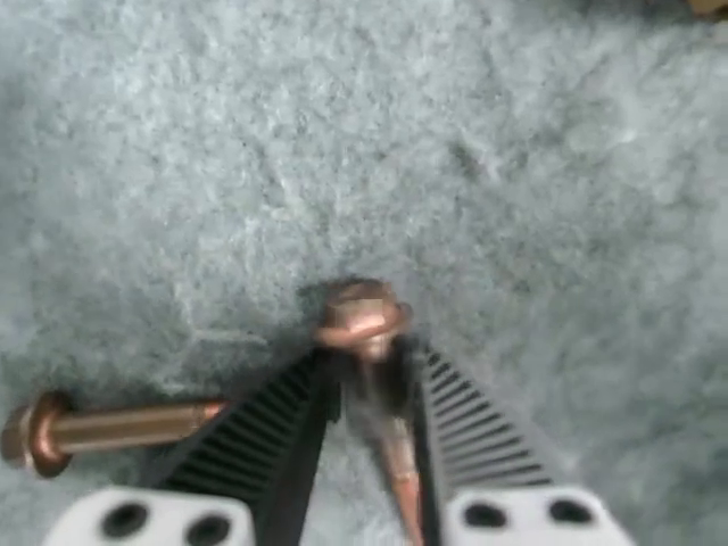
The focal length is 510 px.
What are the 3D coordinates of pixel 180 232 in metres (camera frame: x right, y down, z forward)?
(-0.042, -0.009, 0.118)

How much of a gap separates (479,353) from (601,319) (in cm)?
2.8

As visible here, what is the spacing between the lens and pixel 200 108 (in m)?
0.110

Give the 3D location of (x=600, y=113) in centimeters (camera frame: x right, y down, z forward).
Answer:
(4.7, -3.2, 10.4)

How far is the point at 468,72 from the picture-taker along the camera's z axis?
0.341 feet

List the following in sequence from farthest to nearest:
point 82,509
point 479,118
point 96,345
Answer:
point 96,345 → point 479,118 → point 82,509

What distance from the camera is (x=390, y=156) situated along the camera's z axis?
109 millimetres

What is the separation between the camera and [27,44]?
111 millimetres

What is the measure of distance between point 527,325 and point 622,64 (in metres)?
0.057

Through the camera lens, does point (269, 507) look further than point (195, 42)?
No

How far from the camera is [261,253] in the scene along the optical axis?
11.7 centimetres

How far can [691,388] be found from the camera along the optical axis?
11.6 cm

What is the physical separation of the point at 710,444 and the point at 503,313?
2.29 inches

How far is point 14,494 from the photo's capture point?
14.1cm

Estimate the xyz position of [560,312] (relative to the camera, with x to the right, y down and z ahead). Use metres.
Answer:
(0.044, 0.009, 0.114)

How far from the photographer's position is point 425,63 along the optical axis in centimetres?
10.4

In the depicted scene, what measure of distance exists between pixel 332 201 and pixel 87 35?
0.063 meters

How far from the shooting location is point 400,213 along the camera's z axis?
0.368 feet

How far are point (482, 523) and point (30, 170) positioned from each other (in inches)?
4.69

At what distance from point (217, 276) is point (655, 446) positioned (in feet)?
0.361

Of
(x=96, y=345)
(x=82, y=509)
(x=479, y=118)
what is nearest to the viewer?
(x=82, y=509)

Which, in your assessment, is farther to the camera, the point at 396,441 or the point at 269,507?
the point at 396,441

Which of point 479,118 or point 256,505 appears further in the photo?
point 479,118
